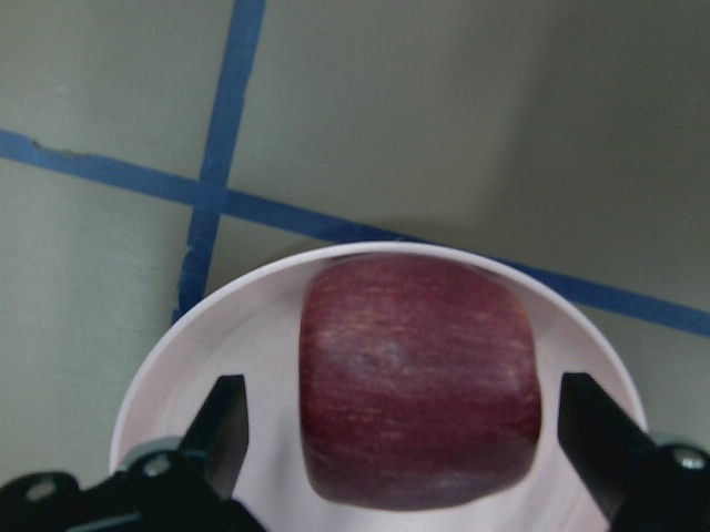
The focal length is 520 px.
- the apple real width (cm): 5.9
